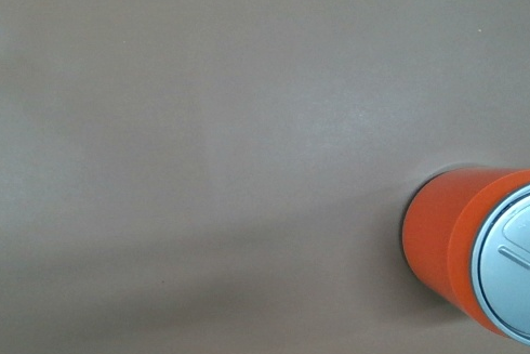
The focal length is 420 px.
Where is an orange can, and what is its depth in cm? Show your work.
Location: (501, 240)
Edge pixels: (500, 169), (500, 333)
Size in pixels = 333 - 169 = 164 px
Physical size: about 16.7 cm
Distance = focal length * physical size / size in pixels = 420 * 16.7 / 164 = 42.8 cm
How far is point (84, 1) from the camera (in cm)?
58.6
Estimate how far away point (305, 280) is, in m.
0.615
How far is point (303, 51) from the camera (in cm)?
57.4
